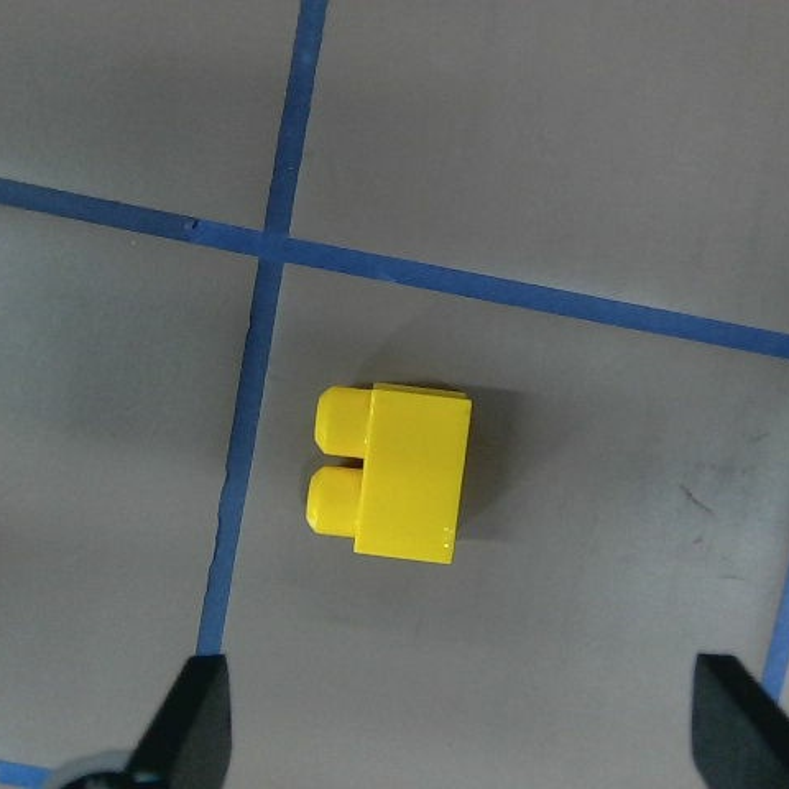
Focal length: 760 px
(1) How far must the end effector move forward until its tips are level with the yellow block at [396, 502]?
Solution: 0.122 metres
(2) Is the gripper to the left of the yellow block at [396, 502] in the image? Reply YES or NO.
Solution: NO
